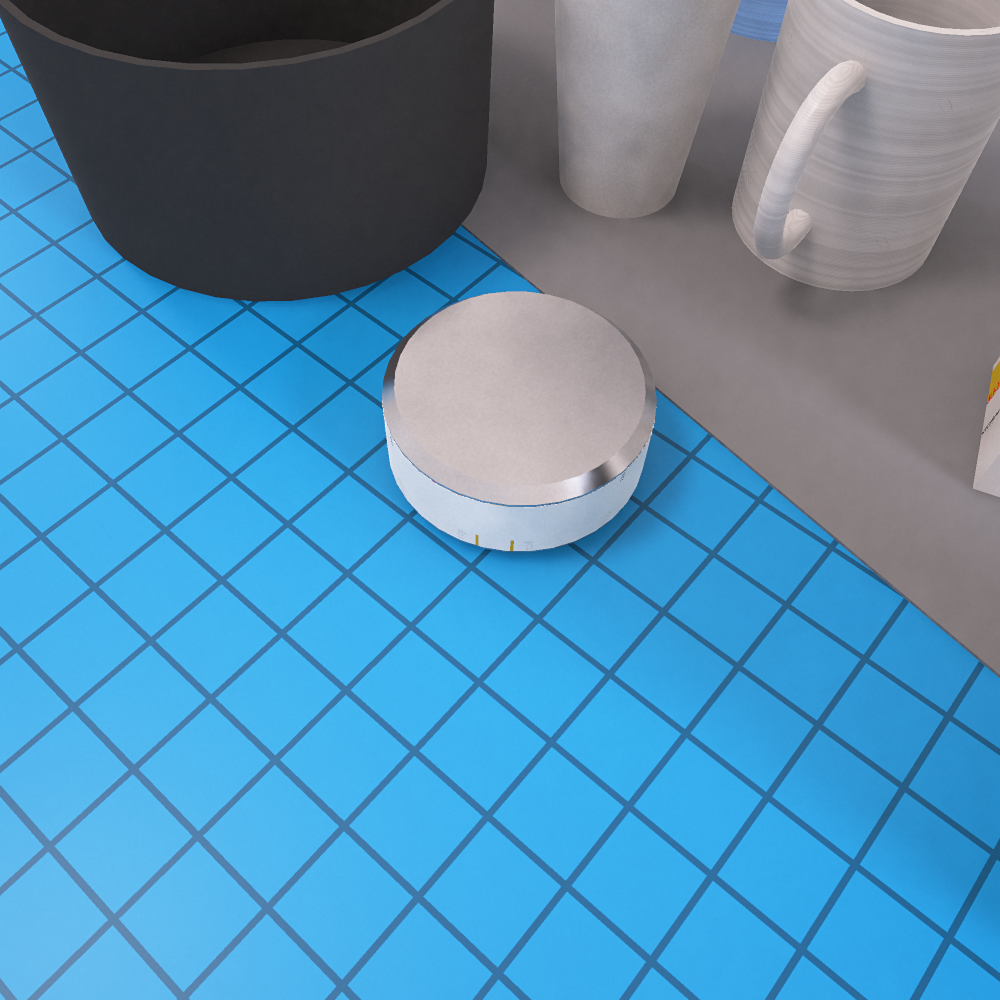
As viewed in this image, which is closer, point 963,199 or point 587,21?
point 587,21

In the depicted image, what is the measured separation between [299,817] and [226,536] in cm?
9.3

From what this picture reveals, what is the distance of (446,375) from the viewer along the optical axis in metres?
0.297

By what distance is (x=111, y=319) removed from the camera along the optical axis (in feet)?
1.159

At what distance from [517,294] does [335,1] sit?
0.205 meters

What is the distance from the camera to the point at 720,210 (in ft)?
1.285

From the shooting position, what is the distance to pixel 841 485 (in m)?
0.319

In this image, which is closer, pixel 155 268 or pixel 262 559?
pixel 262 559

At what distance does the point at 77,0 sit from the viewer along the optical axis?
37.3 cm

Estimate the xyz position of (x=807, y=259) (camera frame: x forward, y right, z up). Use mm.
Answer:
(361, 115, 90)

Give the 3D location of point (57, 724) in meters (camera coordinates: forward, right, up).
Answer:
(0.270, -0.124, -0.063)

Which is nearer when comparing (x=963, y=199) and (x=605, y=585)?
(x=605, y=585)

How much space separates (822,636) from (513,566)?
0.313 ft

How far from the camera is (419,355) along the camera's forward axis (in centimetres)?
30.1

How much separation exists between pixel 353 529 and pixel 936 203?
23.2 centimetres

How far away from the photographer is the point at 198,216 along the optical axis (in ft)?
1.067

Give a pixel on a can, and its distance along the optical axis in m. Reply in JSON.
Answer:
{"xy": [518, 420], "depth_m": 0.288}

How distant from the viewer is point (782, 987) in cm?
23.8
